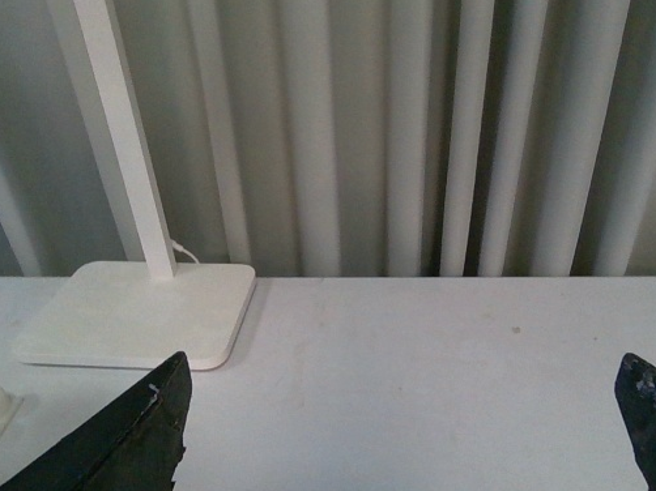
Tell me how far into the scene the spot at pixel (55, 350) sits, measured from the camera. In m, please. No need to be exact. Digits only.
0.48
The spot at pixel (400, 375) — depth, in m? No need to be exact. Digits only.
0.45
Find the depth of the spot at pixel (405, 414). In m, please. No need to be exact. Digits only.
0.42
Who's closer to the camera, the spot at pixel (38, 349) or the spot at pixel (620, 247)?
spot at pixel (38, 349)
Which one is more in the foreground, the spot at pixel (156, 131) or the spot at pixel (396, 351)?
spot at pixel (396, 351)
